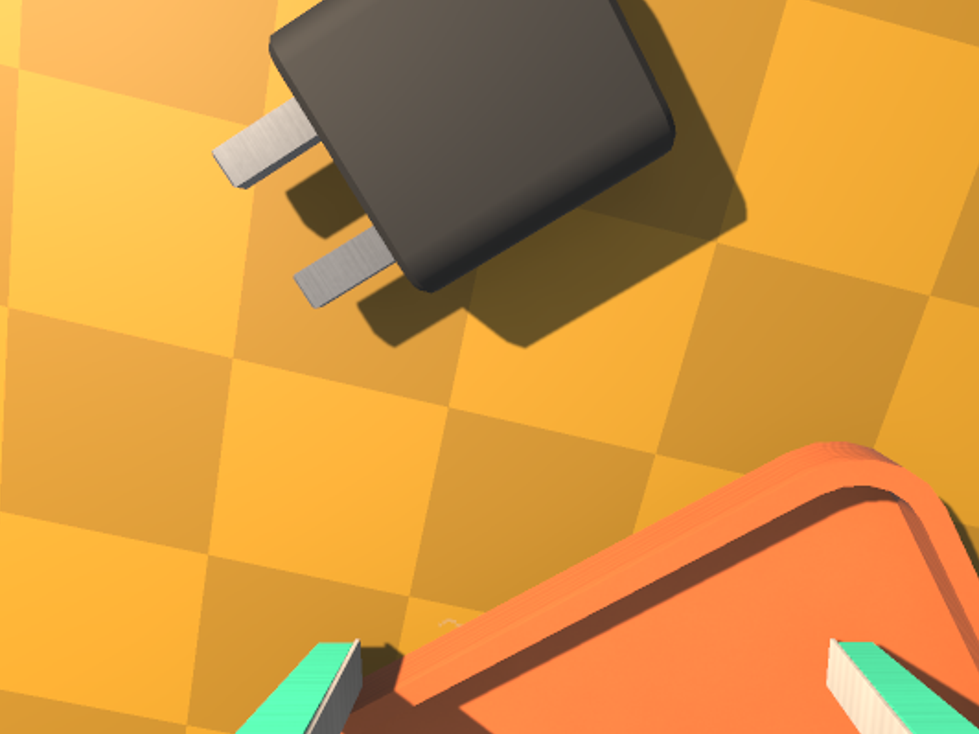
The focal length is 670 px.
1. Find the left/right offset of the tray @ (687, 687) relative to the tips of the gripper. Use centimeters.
Looks like 2.0 cm to the right.
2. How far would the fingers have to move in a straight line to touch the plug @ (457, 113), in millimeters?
Estimated at 103 mm.
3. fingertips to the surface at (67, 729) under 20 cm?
Yes.
